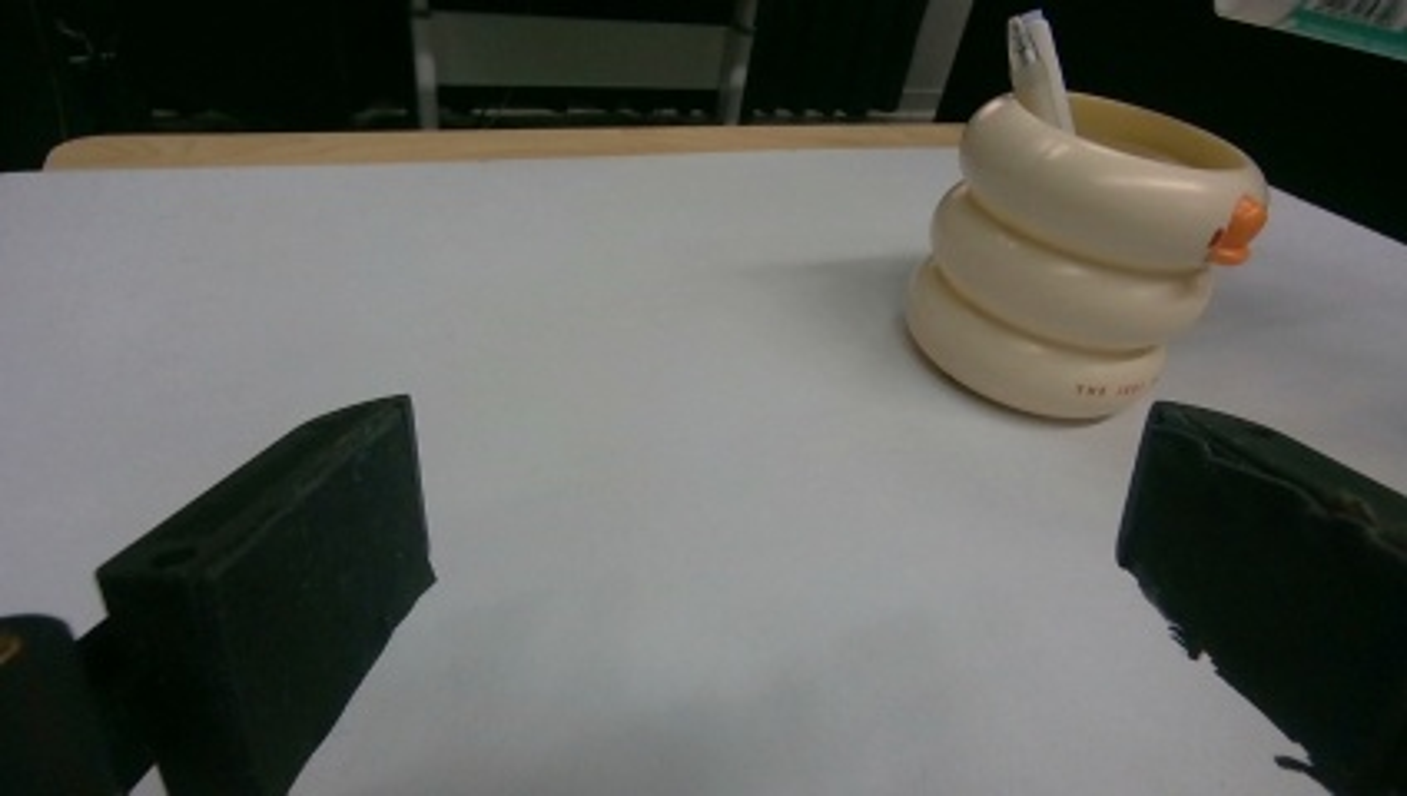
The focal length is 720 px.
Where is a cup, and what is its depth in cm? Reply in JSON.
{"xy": [1093, 220], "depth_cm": 22.5}
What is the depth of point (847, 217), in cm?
39.9
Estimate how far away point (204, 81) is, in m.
1.606
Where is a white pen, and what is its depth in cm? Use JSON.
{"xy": [1036, 81], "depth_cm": 25.2}
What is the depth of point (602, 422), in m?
0.238
